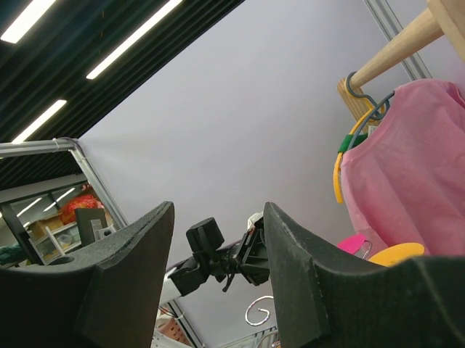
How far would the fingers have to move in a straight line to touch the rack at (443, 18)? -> 0.214 m.
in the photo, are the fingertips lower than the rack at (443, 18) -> Yes.
